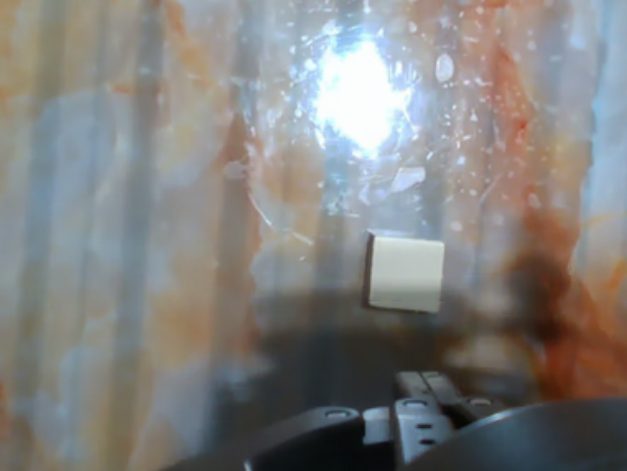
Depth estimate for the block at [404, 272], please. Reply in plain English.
The block at [404, 272] lies at roughly 31.4 cm from the camera.
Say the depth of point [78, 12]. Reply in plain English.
The distance from the camera to point [78, 12] is 33.9 cm.
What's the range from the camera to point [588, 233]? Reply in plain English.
The estimated depth of point [588, 233] from the camera is 34.1 cm.
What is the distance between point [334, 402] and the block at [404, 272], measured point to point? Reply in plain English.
As the crow flies, point [334, 402] to the block at [404, 272] is 7.5 cm.
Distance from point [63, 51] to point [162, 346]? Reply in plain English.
The distance separating point [162, 346] and point [63, 51] is roughly 14.4 cm.
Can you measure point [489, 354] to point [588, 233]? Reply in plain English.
Taking depth into account, point [489, 354] and point [588, 233] are 7.1 cm apart.
